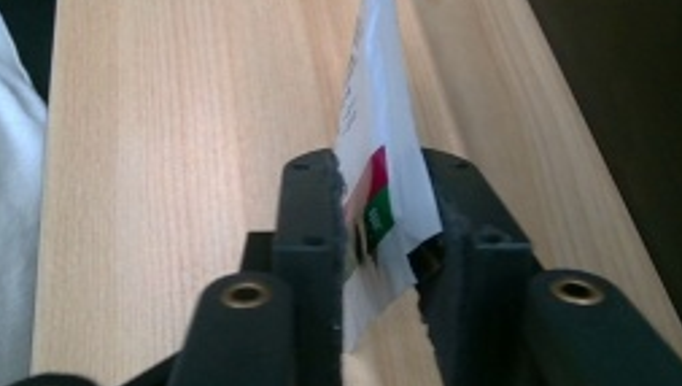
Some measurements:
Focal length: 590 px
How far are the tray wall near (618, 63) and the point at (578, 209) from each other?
The 3D distance between the tray wall near (618, 63) and the point at (578, 209) comes to 3.7 centimeters.
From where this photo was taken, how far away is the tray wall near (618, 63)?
Measured from the camera, the tray wall near (618, 63) is 13.8 centimeters away.
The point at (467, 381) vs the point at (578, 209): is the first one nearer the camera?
Yes
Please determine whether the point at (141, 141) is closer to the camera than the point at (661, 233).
No
